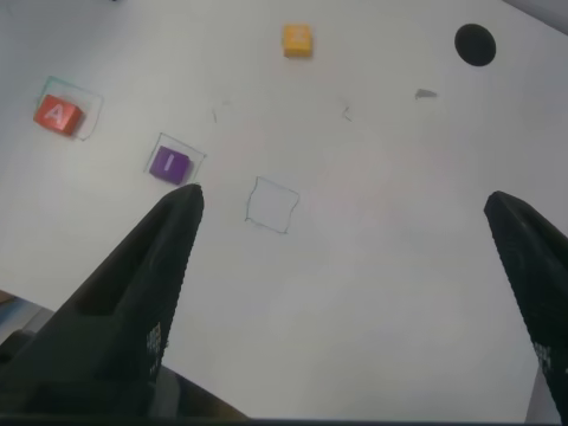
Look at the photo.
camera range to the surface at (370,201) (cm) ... 43.1
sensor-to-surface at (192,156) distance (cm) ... 41.6
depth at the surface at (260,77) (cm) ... 43.7
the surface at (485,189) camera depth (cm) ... 44.9
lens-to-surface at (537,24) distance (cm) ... 49.1
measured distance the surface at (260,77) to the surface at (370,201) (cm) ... 18.7
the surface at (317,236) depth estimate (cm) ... 41.9
